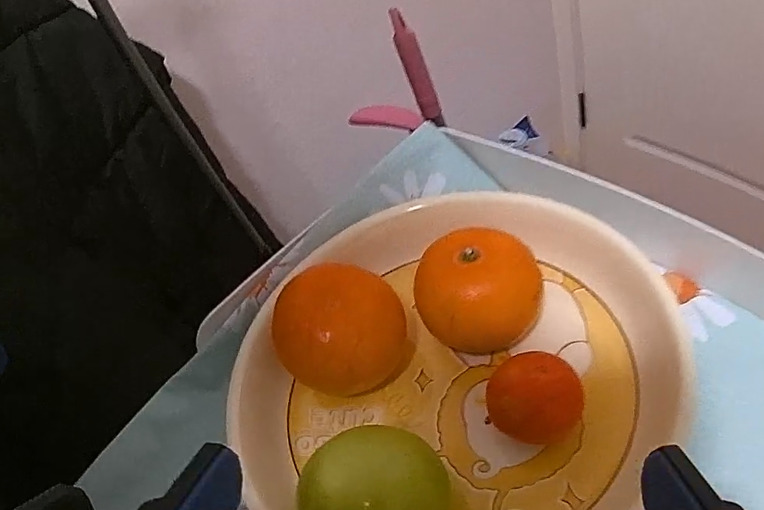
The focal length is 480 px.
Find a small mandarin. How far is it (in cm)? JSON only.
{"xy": [534, 396], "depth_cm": 17.3}
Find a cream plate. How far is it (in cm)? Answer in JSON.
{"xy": [663, 345], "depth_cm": 18.1}
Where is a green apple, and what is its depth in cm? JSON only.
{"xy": [374, 497], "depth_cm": 13.9}
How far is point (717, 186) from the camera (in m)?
1.048
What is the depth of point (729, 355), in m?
0.194
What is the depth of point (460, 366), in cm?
22.0
